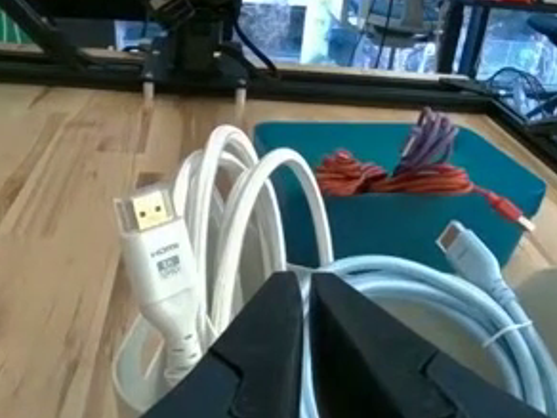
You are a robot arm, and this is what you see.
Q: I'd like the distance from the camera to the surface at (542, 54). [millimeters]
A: 3581 millimeters.
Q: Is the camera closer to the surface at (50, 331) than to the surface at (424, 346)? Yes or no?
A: no
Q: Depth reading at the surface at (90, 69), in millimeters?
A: Maybe 708 millimeters.
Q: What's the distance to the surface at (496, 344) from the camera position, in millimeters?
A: 279 millimeters from the camera.
